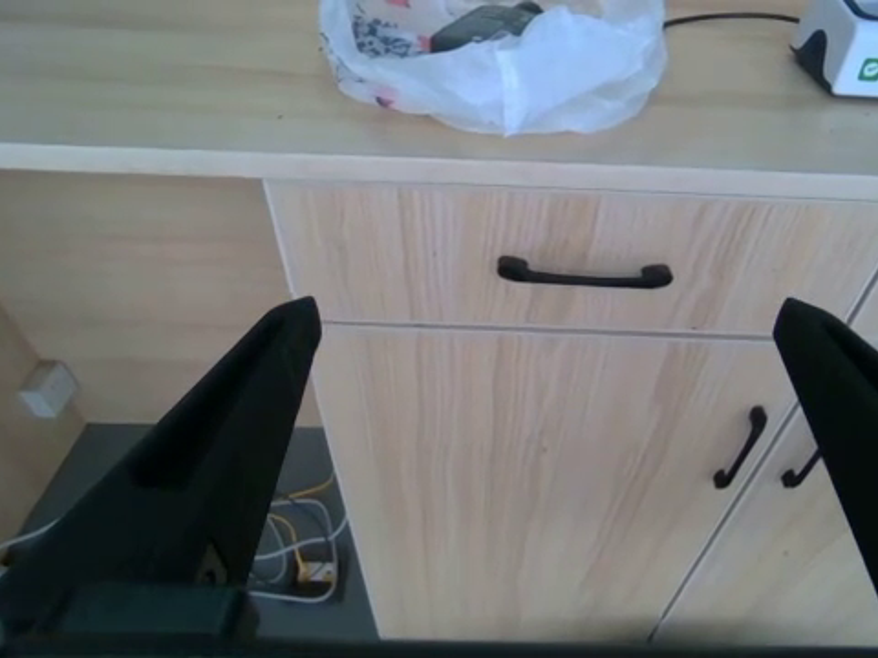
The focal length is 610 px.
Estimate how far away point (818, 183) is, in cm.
41.4
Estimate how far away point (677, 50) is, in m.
0.565
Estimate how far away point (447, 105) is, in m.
0.375
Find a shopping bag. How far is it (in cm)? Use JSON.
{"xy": [527, 74], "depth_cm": 35.5}
